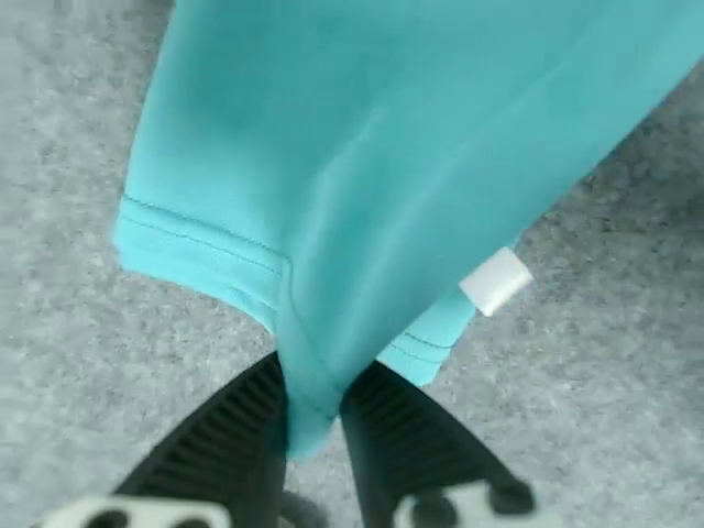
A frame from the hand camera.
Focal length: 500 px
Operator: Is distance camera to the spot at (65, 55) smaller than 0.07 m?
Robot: No.
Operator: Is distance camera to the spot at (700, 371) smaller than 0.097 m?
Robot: No.
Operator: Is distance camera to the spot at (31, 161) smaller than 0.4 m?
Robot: Yes.
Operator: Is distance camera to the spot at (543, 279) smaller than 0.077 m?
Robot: No.
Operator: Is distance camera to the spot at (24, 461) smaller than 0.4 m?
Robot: Yes.
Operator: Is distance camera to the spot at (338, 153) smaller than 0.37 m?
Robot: Yes.
